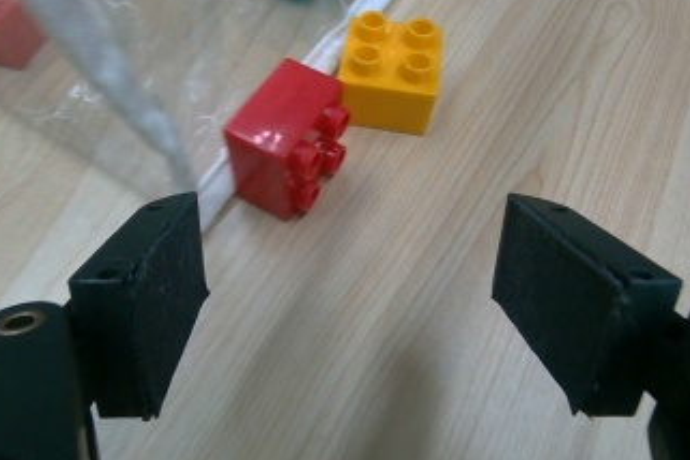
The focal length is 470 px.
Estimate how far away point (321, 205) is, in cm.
14.7
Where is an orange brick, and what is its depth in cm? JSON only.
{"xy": [394, 56], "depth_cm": 15.1}
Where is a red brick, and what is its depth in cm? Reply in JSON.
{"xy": [282, 151], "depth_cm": 11.8}
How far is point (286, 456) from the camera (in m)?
0.11
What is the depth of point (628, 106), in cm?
17.0
